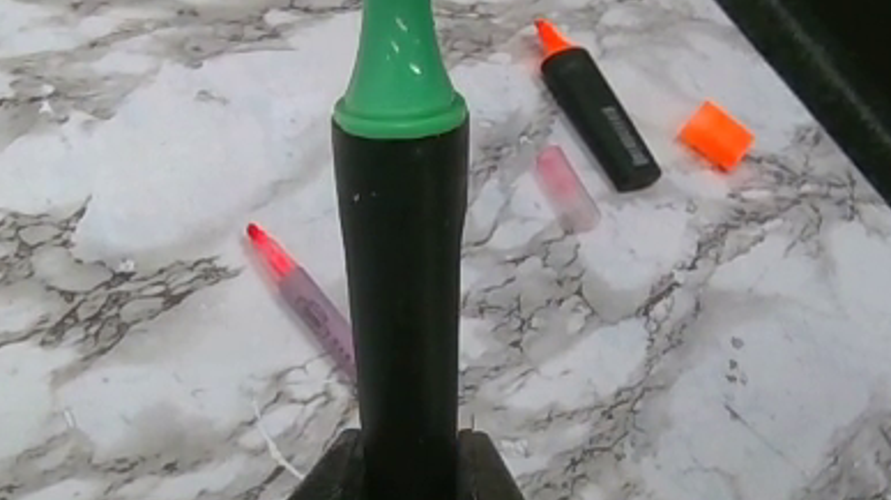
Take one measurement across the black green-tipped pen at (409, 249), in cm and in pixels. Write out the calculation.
Physical span ≈ 1.3 cm
Edges: (346, 249), (459, 249)
Span in the image = 459 - 346 = 113 px
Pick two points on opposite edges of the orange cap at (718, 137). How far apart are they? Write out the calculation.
Physical span ≈ 3.0 cm
Edges: (692, 118), (742, 155)
Span in the image = √((742 - 692)² + (155 - 118)²) = 62 px
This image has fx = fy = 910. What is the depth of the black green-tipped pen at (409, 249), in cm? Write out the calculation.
Depth = focal length · physical span / span in the image = 910 · 1.3 / 113 = 10.5 cm
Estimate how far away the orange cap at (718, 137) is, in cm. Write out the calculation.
Depth = focal length · physical span / span in the image = 910 · 3.0 / 62 = 44.0 cm
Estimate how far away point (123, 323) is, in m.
0.298
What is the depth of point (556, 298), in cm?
36.4
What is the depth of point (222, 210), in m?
0.334
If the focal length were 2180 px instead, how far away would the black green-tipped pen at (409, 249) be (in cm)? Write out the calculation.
Depth = focal length · physical span / span in the image = 2180 · 1.3 / 113 = 25.1 cm
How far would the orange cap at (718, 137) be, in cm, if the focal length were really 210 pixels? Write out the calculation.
Depth = focal length · physical span / span in the image = 210 · 3.0 / 62 = 10.2 cm
